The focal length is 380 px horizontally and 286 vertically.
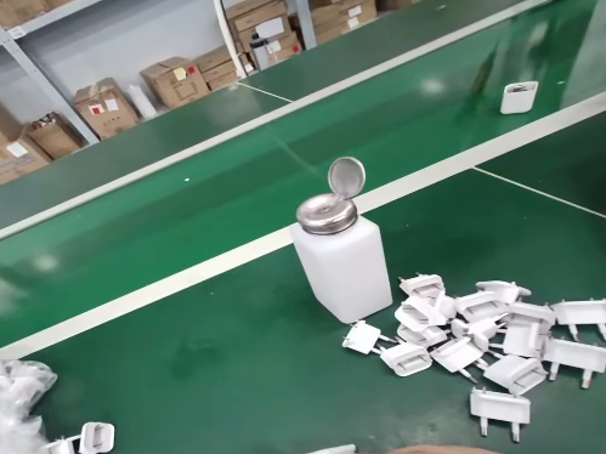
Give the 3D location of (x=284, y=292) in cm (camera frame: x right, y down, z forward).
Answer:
(-2.1, 9.7, 41.7)

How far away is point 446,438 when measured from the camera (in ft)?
0.91

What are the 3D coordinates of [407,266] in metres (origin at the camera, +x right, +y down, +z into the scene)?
(0.108, 0.059, 0.434)

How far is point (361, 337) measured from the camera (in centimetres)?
34.3

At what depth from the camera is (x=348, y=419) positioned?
29.8 centimetres

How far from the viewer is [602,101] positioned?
23.80 inches

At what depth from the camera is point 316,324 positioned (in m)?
0.38

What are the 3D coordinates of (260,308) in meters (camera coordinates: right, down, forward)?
(-0.046, 0.118, 0.405)

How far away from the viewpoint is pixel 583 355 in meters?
0.30

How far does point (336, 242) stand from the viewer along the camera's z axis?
289 mm

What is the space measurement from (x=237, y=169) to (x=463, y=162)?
1.159ft

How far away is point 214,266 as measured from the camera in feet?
1.58

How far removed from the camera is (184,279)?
1.546 feet
